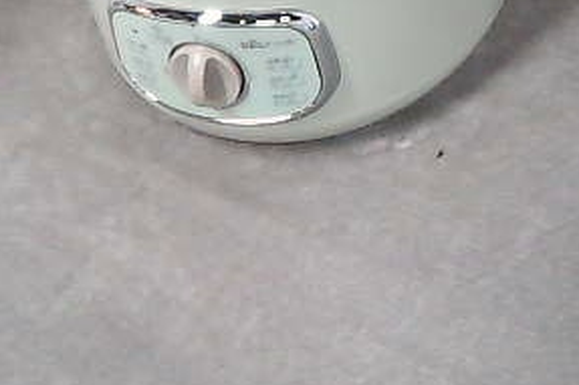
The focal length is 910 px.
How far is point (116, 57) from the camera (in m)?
0.495
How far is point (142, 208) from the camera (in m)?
0.526
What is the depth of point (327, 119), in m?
0.479
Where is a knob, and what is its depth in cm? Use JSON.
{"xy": [206, 73], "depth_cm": 44.1}
